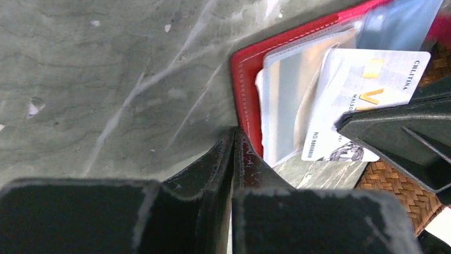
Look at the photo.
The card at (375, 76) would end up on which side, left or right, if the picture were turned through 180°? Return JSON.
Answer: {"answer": "left"}
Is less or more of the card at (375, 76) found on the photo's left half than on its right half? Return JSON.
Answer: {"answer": "less"}
